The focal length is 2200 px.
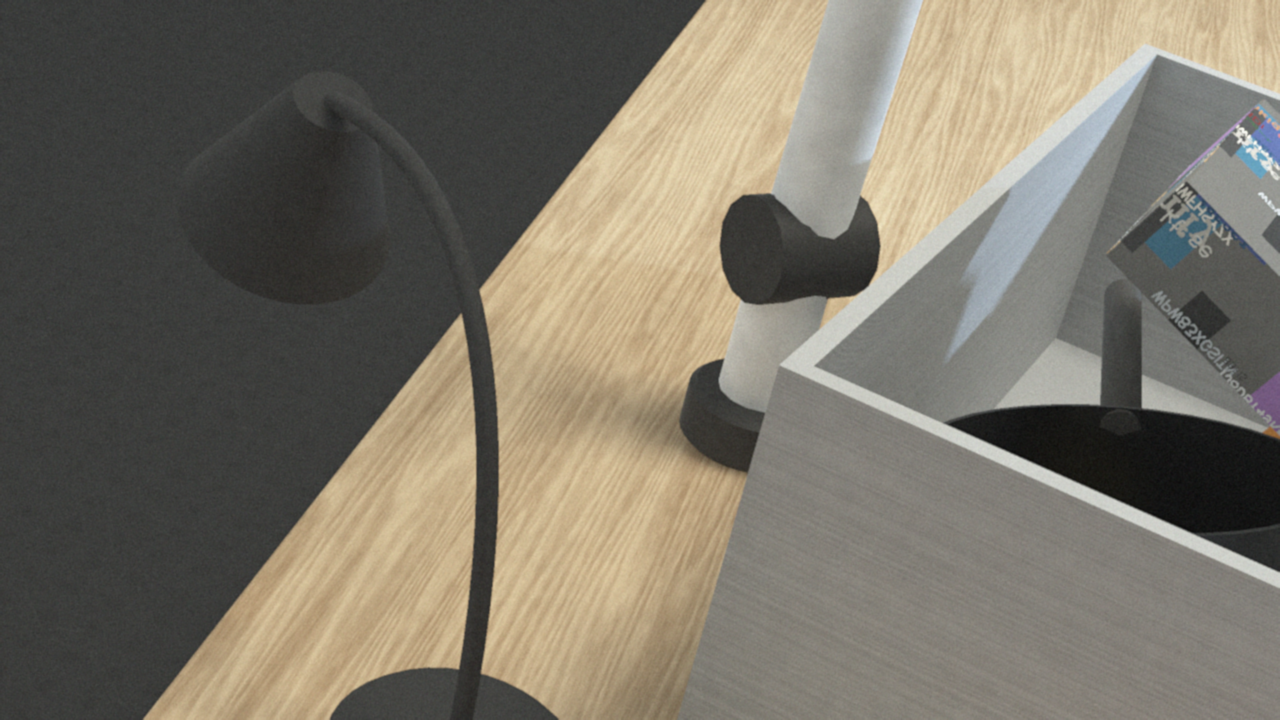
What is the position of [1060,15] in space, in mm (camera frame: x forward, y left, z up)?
(2178, -415, 340)

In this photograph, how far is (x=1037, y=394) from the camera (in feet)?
4.804

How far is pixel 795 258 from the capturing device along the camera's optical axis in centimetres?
123.3

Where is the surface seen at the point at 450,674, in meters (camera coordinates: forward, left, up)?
(1.052, 0.090, -0.150)

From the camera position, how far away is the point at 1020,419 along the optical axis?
1150 millimetres

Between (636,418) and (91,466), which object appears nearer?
(636,418)

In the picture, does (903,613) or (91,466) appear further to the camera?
(91,466)

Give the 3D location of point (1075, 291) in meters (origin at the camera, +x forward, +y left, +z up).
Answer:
(1.524, -0.301, 0.047)

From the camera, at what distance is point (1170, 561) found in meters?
0.908

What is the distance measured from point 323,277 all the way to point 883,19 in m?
0.328

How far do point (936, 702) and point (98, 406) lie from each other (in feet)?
6.172

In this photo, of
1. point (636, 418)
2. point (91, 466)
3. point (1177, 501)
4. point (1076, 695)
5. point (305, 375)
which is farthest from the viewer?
point (305, 375)

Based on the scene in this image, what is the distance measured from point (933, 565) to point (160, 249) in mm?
2254

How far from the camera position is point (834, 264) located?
125.0 cm

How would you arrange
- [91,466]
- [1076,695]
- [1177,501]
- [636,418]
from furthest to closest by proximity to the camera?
[91,466] → [636,418] → [1177,501] → [1076,695]

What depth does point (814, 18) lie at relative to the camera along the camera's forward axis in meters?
2.014

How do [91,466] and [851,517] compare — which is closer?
[851,517]

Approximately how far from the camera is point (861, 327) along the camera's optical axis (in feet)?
3.336

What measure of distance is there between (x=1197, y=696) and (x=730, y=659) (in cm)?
21.9

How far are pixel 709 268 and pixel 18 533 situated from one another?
1.199 metres

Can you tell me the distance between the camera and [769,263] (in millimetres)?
1240

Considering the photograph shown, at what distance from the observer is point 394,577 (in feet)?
3.738

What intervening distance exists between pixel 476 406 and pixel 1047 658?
27.0cm
